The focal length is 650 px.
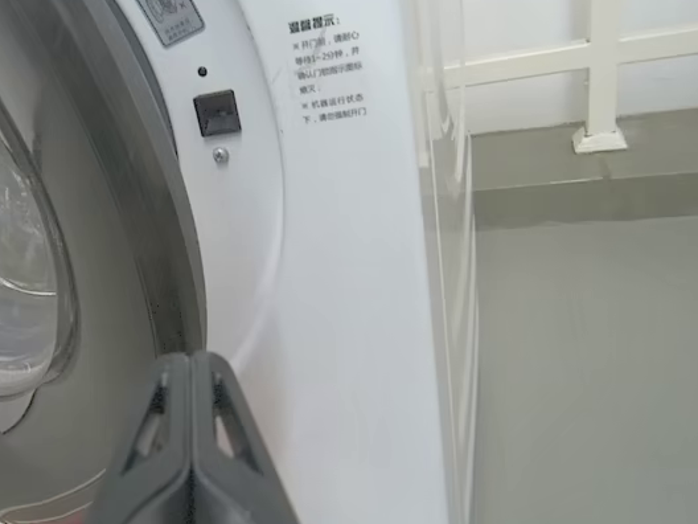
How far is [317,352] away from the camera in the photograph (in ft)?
1.225

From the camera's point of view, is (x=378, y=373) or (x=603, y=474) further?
(x=603, y=474)

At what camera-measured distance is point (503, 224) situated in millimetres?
1092

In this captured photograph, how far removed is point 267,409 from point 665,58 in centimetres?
102.7

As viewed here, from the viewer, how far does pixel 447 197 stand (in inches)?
16.47

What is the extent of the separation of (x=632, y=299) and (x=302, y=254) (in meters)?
0.668

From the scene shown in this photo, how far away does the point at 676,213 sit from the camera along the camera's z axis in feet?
3.490

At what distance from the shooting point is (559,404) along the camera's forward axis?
76.5 centimetres

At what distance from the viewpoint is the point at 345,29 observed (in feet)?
0.934

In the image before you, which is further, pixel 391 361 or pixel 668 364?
pixel 668 364

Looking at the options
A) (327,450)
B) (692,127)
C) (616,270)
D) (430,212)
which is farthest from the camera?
(692,127)

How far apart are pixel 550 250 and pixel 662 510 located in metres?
0.450

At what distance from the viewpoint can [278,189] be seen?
0.338 m

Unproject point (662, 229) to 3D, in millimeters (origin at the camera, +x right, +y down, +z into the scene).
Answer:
(417, -44, 1031)

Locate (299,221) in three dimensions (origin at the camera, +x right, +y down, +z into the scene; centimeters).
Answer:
(-2.5, -2.0, 33.4)

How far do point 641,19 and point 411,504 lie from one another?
3.092ft

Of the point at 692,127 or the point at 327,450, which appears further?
the point at 692,127

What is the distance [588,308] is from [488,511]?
1.131 feet

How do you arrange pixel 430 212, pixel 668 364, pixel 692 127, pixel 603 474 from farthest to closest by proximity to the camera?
1. pixel 692 127
2. pixel 668 364
3. pixel 603 474
4. pixel 430 212

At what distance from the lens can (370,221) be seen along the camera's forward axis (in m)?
0.328

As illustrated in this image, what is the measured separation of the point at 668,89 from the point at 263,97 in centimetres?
105.4

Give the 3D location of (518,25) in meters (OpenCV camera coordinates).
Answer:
(0.257, -0.371, 1.123)

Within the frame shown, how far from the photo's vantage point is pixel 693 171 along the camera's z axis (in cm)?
105.0
